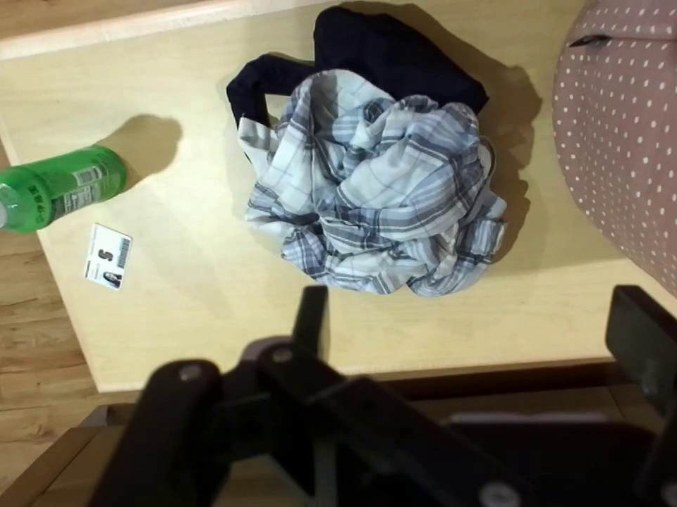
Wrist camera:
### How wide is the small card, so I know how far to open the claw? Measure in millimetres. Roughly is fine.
about 55mm

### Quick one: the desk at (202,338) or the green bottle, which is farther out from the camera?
the desk

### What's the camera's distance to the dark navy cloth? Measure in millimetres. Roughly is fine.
about 509mm

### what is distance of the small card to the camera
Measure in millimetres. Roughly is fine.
about 698mm

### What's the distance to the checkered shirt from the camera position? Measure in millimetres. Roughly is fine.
about 498mm

